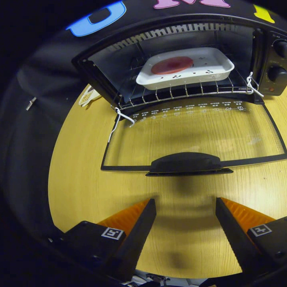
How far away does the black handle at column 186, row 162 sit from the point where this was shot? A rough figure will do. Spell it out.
one hundred fifty-five millimetres
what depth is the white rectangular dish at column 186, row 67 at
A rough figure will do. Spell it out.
one hundred eighty-three millimetres
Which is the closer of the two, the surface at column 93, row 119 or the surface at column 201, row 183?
the surface at column 201, row 183
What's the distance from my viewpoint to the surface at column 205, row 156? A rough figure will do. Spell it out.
one hundred forty-six millimetres
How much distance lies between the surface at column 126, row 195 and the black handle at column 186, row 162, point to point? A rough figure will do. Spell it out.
one hundred thirty-four millimetres
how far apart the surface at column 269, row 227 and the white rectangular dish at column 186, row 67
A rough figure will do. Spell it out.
two hundred sixty-four millimetres
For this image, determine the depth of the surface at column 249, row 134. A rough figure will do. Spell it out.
one hundred fifty-five millimetres
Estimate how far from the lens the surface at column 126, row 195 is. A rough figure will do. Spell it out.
two hundred nineteen millimetres
